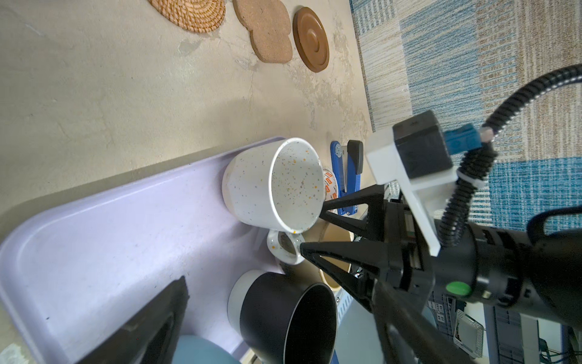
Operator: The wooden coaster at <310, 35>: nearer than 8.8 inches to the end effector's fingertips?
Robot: no
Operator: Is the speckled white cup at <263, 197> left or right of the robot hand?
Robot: left
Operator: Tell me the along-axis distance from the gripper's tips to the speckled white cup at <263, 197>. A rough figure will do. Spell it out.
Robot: four inches
